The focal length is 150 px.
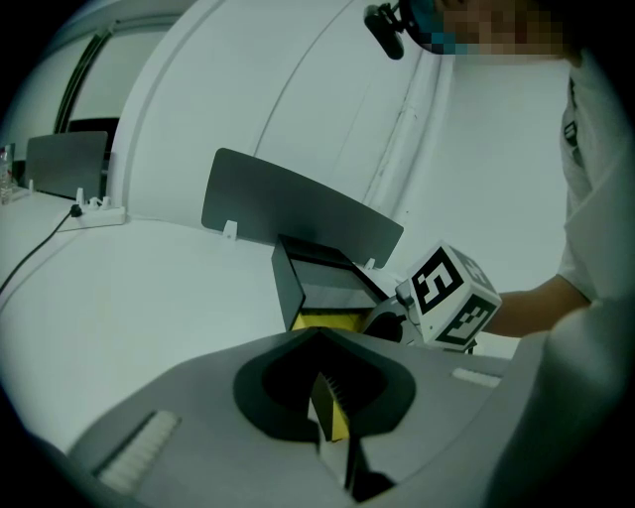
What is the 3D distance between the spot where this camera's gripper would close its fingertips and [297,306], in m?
0.095

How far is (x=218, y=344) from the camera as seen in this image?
15.0cm

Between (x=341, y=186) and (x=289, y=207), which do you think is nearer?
(x=289, y=207)

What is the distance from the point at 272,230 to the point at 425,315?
1.490 ft

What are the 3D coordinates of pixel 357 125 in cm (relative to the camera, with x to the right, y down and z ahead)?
(16.8, -54.2, 51.1)

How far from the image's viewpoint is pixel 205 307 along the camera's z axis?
0.623 feet

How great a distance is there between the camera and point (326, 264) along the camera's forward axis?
36.4 cm

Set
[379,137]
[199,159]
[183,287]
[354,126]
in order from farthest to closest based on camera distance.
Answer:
[379,137] > [354,126] > [199,159] > [183,287]

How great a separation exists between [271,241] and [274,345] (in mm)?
447

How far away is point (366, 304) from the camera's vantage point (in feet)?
0.882

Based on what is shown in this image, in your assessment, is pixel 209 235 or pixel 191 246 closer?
pixel 191 246

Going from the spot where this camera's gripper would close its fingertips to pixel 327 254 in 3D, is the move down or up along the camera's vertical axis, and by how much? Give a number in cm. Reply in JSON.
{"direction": "up", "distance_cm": 5.0}

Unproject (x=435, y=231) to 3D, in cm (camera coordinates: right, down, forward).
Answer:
(64.6, -11.9, 70.1)

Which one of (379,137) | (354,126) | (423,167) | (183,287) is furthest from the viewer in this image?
(423,167)

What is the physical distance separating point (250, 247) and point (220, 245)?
3.47 inches

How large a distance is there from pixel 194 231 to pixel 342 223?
0.498 m

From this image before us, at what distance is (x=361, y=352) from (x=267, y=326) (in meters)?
0.185

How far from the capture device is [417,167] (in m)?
0.644

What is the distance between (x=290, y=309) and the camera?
0.216 m

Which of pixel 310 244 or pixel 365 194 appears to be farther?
pixel 365 194

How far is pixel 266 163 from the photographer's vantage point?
0.374 meters

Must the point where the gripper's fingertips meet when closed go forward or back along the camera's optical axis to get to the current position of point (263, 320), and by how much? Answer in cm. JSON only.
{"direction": "forward", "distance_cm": 10.6}

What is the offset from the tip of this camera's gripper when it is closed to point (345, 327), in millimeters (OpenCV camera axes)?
(45, 89, 154)

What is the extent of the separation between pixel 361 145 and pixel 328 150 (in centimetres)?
16.1

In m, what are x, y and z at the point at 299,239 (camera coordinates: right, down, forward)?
(-0.053, -0.038, 0.415)

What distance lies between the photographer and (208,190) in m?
0.349

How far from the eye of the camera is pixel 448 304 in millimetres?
94
